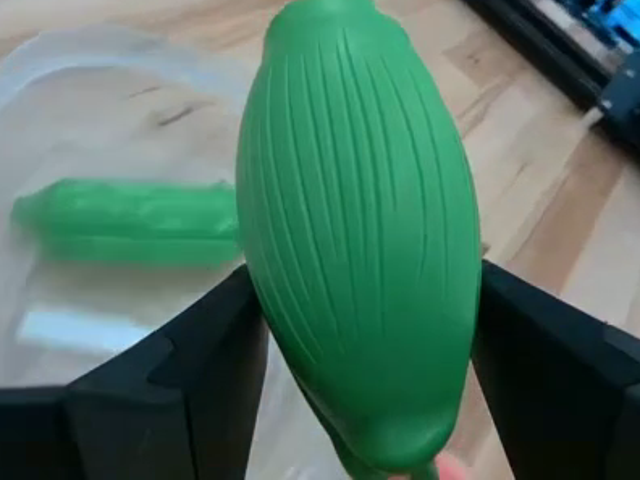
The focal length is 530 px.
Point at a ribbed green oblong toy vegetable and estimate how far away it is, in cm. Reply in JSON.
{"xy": [359, 215], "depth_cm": 7.7}
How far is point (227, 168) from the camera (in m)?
0.26
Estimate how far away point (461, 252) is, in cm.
8.2
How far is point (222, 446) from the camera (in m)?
0.07
